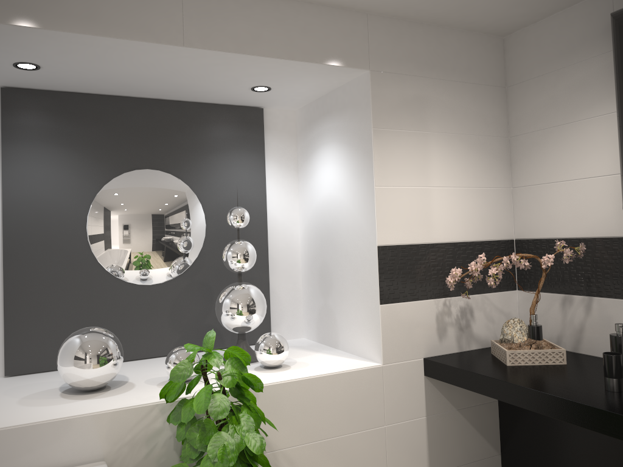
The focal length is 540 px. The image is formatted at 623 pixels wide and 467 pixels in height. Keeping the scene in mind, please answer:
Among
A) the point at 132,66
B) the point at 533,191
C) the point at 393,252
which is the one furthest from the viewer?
the point at 533,191

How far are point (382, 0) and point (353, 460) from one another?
2095 millimetres

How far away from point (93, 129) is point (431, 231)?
5.92ft

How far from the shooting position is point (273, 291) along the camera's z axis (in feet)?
10.5

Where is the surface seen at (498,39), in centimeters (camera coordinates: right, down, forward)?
(103, -97, 298)

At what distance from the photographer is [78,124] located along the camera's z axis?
2.75 m

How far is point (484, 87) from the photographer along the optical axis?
2.91 metres

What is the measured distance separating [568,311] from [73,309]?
96.6 inches

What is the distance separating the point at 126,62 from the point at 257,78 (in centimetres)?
62

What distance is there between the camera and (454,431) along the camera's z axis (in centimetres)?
269

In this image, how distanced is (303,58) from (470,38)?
1.03 meters

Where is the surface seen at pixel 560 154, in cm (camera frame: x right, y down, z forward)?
(124, -31, 268)

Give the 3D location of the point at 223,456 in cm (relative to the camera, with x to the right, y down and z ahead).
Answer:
(-29, 79, 176)

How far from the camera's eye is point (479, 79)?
2.90 metres

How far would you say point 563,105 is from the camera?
2.67 m

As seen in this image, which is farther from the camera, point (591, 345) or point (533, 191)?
point (533, 191)

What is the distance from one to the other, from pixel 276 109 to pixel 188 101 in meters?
0.54

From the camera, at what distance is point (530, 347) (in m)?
2.46

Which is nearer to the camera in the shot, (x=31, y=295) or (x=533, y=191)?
(x=31, y=295)

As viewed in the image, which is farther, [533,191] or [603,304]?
[533,191]

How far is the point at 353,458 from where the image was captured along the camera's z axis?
7.97ft

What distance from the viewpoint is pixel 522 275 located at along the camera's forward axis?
115 inches

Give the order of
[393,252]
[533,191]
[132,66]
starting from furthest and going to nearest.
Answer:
[533,191] > [393,252] > [132,66]
